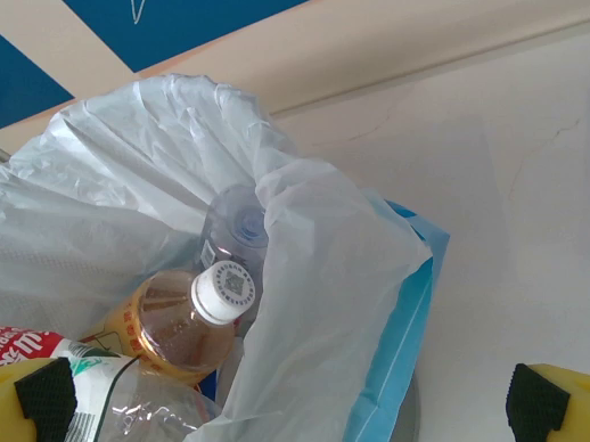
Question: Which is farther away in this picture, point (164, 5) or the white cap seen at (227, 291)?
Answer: Point (164, 5)

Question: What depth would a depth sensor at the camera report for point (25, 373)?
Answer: About 8.0 cm

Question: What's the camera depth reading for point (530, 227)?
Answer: About 39.4 cm

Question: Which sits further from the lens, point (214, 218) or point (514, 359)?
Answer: Point (514, 359)

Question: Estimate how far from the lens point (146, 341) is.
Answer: About 23.8 cm

